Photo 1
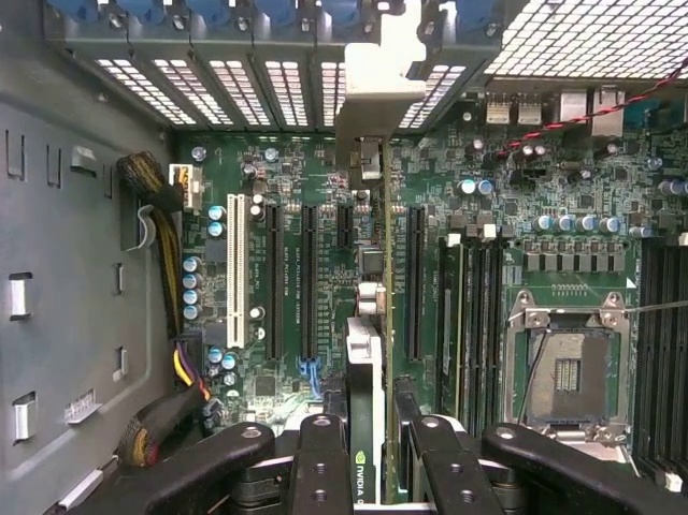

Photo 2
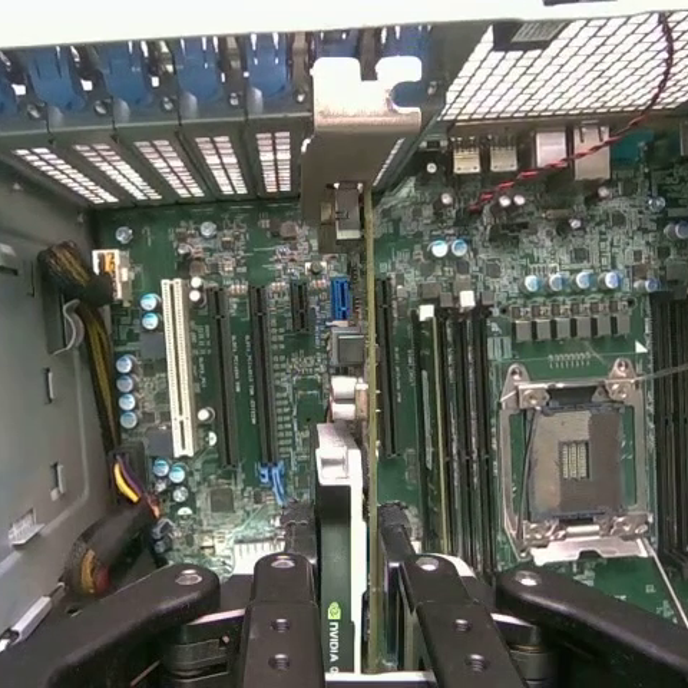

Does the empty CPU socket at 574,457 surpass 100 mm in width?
No
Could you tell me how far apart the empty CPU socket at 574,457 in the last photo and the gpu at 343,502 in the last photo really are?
201 mm or so.
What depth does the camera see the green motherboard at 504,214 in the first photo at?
The green motherboard at 504,214 in the first photo sits about 249 mm away.
